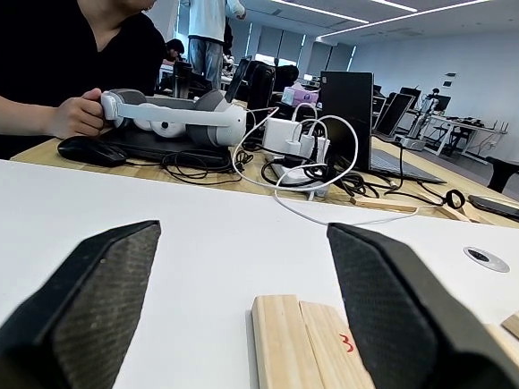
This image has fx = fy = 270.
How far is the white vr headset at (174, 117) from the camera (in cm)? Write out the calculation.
True size: about 27.8 cm
Edge pixels: (104, 117), (245, 118)
Size in the image = sqrt((245 - 104)^2 + (118 - 117)^2) = 141 px
Depth = focal length * true size / size in the image = 270 * 27.8 / 141 = 53.2 cm
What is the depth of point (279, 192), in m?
0.517
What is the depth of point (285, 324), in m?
0.211
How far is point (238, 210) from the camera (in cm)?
41.4
